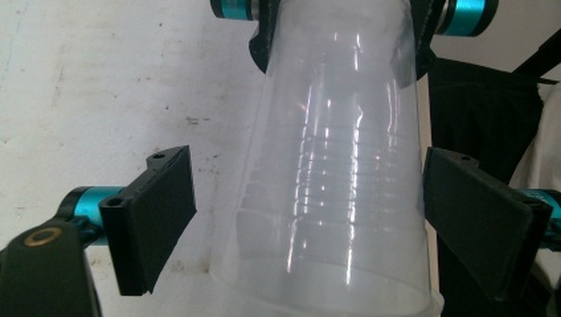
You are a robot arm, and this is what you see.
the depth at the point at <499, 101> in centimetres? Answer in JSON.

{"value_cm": 36.0}

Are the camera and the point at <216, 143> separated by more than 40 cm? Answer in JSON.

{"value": false}

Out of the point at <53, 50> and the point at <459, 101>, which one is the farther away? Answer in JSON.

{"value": "point at <459, 101>"}

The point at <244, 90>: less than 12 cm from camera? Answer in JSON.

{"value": false}

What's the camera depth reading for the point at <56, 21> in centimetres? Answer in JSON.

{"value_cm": 21.5}

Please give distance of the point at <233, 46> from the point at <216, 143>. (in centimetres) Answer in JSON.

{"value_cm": 7.7}

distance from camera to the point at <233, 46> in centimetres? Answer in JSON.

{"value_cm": 21.8}

